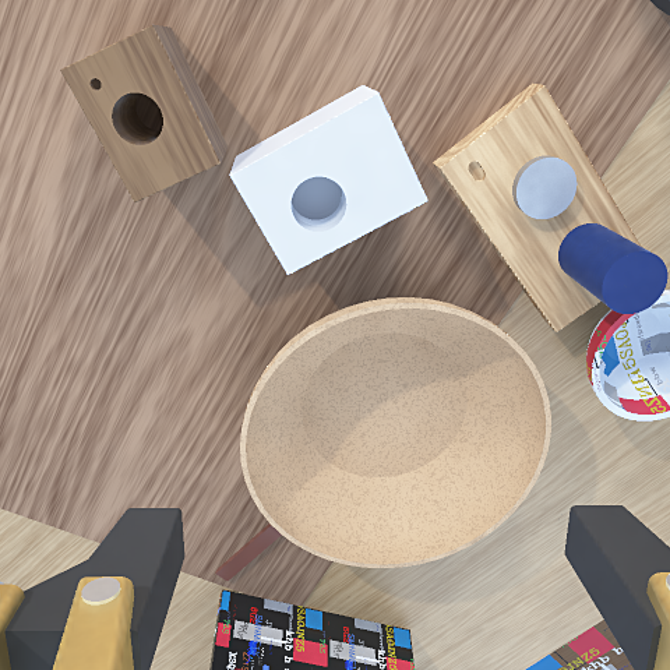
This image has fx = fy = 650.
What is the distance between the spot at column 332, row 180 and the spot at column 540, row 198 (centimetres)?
12.3
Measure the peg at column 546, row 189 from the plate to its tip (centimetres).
0.7
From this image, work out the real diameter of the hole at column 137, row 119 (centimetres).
2.4
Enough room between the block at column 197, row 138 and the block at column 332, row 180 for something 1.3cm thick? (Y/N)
N
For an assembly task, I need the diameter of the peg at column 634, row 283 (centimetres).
3.5
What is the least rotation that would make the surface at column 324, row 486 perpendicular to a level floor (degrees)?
53
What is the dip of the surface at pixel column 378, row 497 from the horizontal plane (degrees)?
36
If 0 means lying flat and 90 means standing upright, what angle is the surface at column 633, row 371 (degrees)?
44
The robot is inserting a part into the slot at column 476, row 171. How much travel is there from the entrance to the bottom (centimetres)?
0.3
